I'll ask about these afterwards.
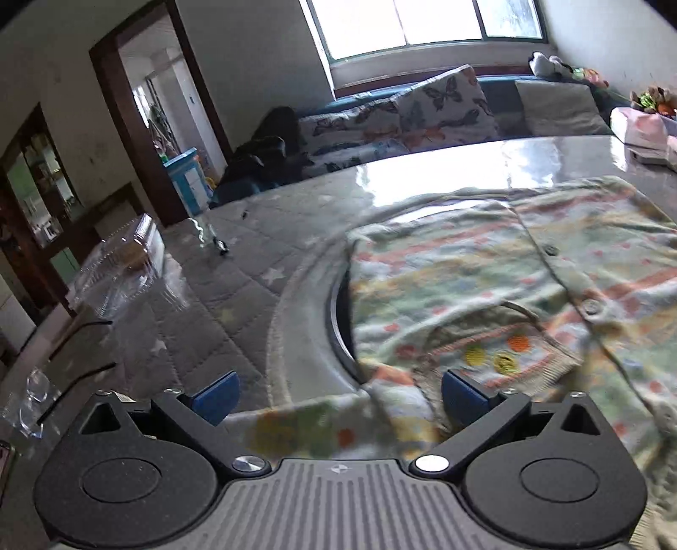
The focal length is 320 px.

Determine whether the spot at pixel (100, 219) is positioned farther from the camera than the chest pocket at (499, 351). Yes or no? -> Yes
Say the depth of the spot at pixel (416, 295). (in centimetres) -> 21.7 cm
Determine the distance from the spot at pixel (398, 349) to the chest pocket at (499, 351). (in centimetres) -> 6.0 cm
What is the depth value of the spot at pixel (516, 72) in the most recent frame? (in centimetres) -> 159.3 cm
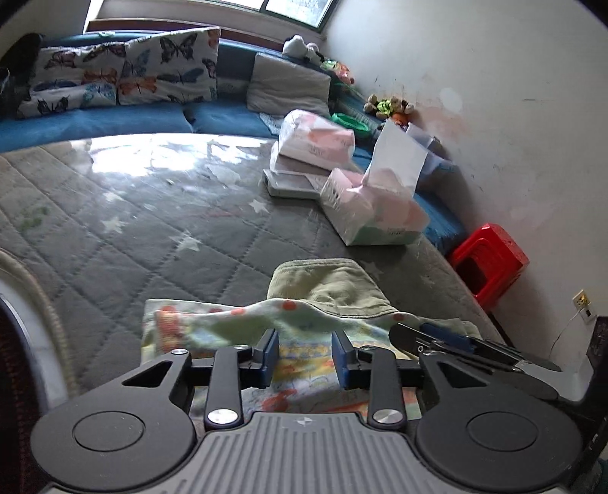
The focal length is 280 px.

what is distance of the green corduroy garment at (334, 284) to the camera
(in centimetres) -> 24.7 cm
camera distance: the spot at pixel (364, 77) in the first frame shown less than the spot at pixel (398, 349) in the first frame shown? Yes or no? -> No
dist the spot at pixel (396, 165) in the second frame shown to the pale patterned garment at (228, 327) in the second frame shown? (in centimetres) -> 27.9 cm
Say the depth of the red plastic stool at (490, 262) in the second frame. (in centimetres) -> 112.4 cm
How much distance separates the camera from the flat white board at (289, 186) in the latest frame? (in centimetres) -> 33.8 cm
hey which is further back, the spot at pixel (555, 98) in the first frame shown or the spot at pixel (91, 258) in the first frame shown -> The spot at pixel (555, 98) in the first frame shown
